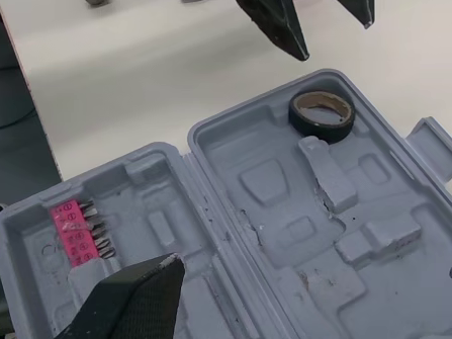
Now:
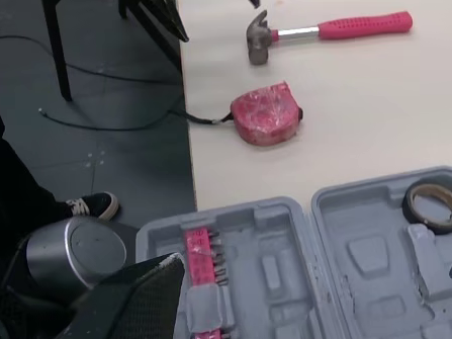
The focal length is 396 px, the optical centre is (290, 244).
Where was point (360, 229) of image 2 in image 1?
[249, 157]
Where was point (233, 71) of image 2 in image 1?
[68, 17]
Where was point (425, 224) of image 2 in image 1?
[316, 134]
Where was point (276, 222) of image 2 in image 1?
[155, 172]
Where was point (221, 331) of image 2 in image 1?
hidden
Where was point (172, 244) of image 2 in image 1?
[42, 229]
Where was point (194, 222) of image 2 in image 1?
[57, 196]
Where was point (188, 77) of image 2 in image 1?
[15, 34]
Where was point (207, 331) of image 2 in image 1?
hidden
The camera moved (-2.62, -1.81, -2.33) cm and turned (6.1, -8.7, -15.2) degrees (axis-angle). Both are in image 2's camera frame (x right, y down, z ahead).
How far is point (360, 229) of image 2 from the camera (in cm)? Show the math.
Match in image 1: (249, 157)
Lens distortion: small
With the camera's turn undone = (249, 157) rotated by (-6.1, 8.7, 15.2) degrees = (327, 200)
Shift in x = 327 − 360 = -33 px
Pixels from centre = 327 − 290 = 37 px
Depth = (focal length × move right − pixels from centre × move ahead) ÷ shift = (396 × (-2.62) − 37 × (-2.33)) ÷ (-33) = (-1037.52 − (-86.21)) ÷ (-33) = -951.31 ÷ (-33) = 28.8 cm
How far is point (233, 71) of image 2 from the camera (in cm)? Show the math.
Match in image 1: (68, 17)
Lens distortion: too large to triangulate
Depth by eye ≈ 40.3 cm
